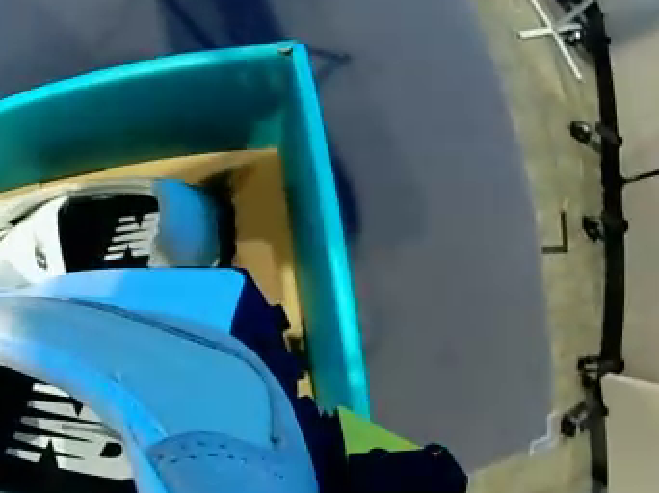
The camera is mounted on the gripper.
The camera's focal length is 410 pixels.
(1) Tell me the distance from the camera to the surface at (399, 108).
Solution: 35.1 centimeters
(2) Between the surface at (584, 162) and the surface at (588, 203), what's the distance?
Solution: 15.9 centimeters
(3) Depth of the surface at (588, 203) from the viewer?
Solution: 131.5 centimeters
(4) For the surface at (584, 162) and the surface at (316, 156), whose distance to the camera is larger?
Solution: the surface at (584, 162)
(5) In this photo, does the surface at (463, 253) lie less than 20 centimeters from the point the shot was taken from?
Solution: no
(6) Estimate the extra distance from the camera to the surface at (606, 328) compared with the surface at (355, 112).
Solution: 92.4 centimeters
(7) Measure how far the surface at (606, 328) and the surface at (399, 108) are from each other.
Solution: 141.5 centimeters
